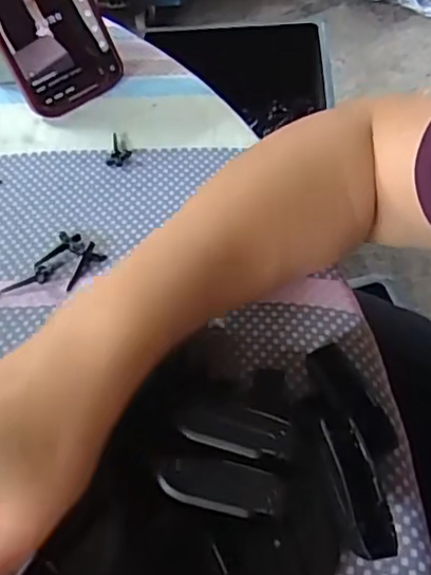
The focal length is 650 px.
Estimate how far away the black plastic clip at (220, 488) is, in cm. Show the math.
Edges: (157, 471), (283, 501)
Physical size: about 5.1 cm
Apparent size = sqrt((283 - 157)^2 + (501 - 471)^2) = 130 px
Depth = focal length * physical size / apparent size = 650 * 5.1 / 130 = 25.5 cm
